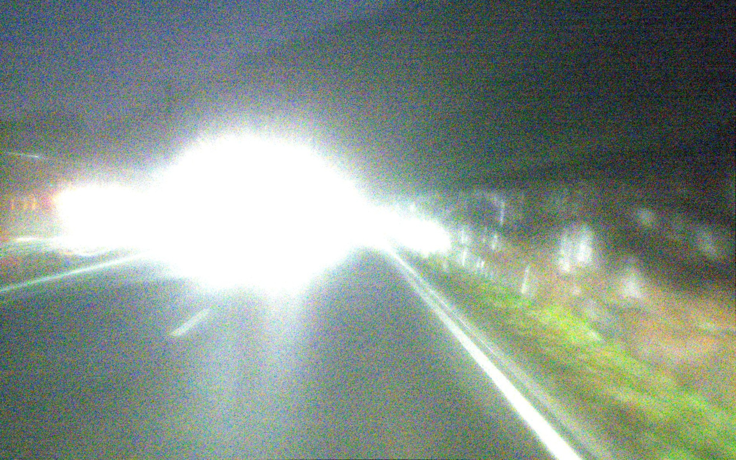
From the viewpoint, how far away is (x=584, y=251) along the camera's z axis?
15392mm

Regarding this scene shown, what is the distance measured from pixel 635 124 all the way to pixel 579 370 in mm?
23856

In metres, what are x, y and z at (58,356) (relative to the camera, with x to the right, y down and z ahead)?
(-3.11, 1.33, 13.33)

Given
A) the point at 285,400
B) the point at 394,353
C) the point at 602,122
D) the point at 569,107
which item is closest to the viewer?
the point at 285,400

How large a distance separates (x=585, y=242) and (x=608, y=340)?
2.41m

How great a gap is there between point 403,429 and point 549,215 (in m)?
9.40

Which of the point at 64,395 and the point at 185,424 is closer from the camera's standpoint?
the point at 185,424

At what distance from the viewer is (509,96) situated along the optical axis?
60.9m

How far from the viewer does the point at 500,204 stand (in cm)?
2511

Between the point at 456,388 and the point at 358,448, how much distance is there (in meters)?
3.11

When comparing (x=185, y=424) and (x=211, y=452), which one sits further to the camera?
(x=185, y=424)

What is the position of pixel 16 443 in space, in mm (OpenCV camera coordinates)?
(-2231, 1384, 8390)

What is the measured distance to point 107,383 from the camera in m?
11.3

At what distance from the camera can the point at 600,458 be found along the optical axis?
7.75 meters

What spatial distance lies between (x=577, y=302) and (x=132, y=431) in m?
7.33

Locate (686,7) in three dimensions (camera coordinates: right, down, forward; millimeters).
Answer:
(7365, -4961, 30102)

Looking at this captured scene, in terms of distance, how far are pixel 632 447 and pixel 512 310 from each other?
954cm

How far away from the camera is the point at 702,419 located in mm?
8745

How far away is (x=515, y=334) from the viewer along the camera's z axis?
1489 centimetres

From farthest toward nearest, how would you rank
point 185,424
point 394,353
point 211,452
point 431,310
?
point 431,310 → point 394,353 → point 185,424 → point 211,452

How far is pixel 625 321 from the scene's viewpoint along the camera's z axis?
1236 centimetres

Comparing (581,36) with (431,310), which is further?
(581,36)

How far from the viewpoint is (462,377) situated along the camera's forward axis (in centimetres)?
1211
